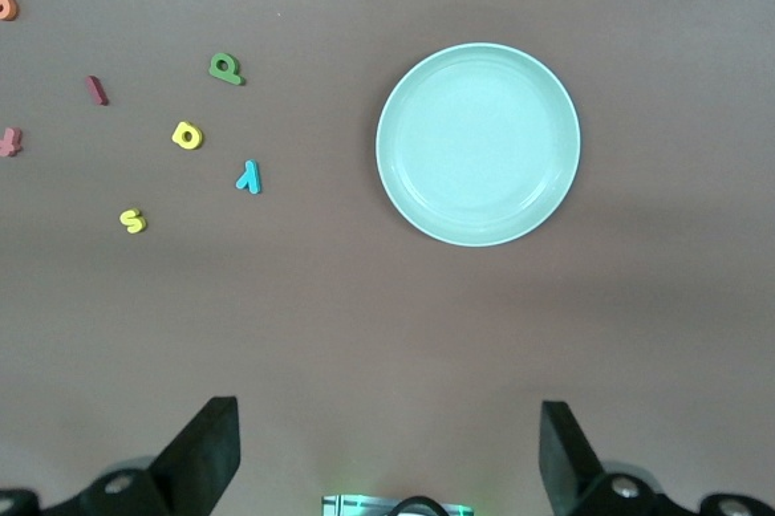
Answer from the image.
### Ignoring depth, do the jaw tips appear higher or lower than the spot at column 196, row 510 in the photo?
higher

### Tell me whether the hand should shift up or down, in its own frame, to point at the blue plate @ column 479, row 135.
up

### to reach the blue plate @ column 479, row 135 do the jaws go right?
yes

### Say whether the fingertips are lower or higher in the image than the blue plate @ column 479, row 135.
lower

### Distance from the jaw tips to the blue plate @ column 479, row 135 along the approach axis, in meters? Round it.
0.37 m

